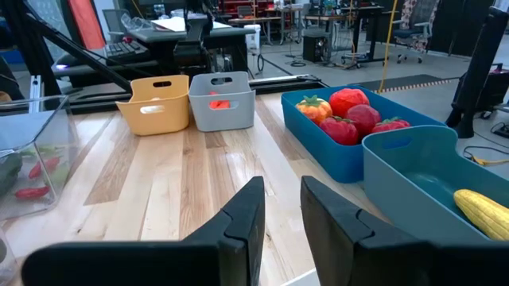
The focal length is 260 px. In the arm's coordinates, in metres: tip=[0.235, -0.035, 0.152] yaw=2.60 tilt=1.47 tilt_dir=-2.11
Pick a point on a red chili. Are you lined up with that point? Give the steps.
Red chili: pixel (30, 193)
Spot straight below the gripper: below the picture
Error right in the picture ≈ -0.318 m
Error up in the picture ≈ 0.187 m
Picture right, in the arm's axes = (cos(yaw), sin(yaw)) = (cos(2.60), sin(2.60)) = (-0.857, 0.516)
Picture up, in the arm's axes = (-sin(yaw), cos(yaw)) = (-0.516, -0.857)
Move = error right · picture right + error up · picture up = -0.318 · (-0.857, 0.516) + 0.187 · (-0.516, -0.857) = (0.176, -0.324) m
Target = tip + move = (0.235, -0.035) + (0.176, -0.324) = (0.411, -0.359) m
Length of the move = √(0.176² + (-0.324)²) = 0.369 m
Lined up (within 0.02 m)? 0.369 ≥ 0.02, so no
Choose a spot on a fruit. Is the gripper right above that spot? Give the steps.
Fruit: pixel (487, 214)
Spot straight below the gripper: below the picture
Error right in the picture ≈ 0.227 m
Error up in the picture ≈ 0.121 m
Picture right, in the arm's axes = (cos(yaw), sin(yaw)) = (cos(2.60), sin(2.60)) = (-0.857, 0.516)
Picture up, in the arm's axes = (-sin(yaw), cos(yaw)) = (-0.516, -0.857)
Move = error right · picture right + error up · picture up = 0.227 · (-0.857, 0.516) + 0.121 · (-0.516, -0.857) = (-0.257, 0.013) m
Target = tip + move = (0.235, -0.035) + (-0.257, 0.013) = (-0.022, -0.022) m
Length of the move = √((-0.257)² + 0.013²) = 0.257 m
Lined up (within 0.02 m)? 0.257 ≥ 0.02, so no
